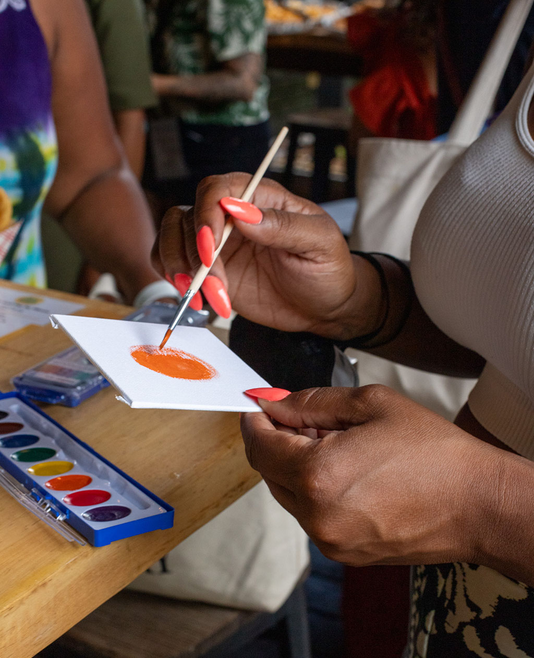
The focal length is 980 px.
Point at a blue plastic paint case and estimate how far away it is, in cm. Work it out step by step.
Location: (78, 370)
Edges: (25, 396), (206, 311)
Span in pixels = sqrt((206 - 25)^2 + (396 - 311)^2) = 200 px
True span: about 13.0 cm
Depth = focal length * true span / span in pixels = 980 * 13.0 / 200 = 63.7 cm
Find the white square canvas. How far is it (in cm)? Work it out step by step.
Location: (158, 384)
Edges: (52, 323), (259, 408)
Span in pixels = sqrt((259 - 52)^2 + (408 - 323)^2) = 224 px
True span: about 12.0 cm
Depth = focal length * true span / span in pixels = 980 * 12.0 / 224 = 52.5 cm
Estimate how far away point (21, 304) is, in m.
0.782
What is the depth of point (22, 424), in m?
0.595
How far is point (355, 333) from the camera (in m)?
0.689
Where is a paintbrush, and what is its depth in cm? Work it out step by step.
Location: (226, 232)
Edges: (159, 347), (285, 128)
Span in pixels = sqrt((285 - 159)^2 + (347 - 128)^2) = 253 px
True span: about 14.6 cm
Depth = focal length * true span / span in pixels = 980 * 14.6 / 253 = 56.6 cm
